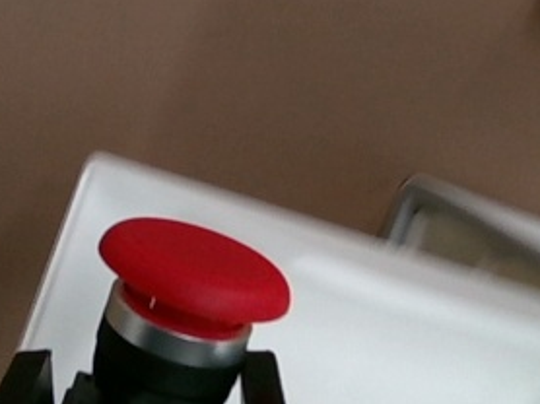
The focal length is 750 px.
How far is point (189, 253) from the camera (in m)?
0.15
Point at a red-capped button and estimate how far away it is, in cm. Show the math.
Location: (195, 282)
Edges: (100, 249), (286, 311)
Span in pixels = sqrt((286 - 100)^2 + (311 - 249)^2) = 196 px
Physical span: about 3.8 cm
Distance from the camera = focal length * physical span / span in pixels = 750 * 3.8 / 196 = 14.5 cm
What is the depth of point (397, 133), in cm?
42.4
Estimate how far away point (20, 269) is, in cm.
40.3
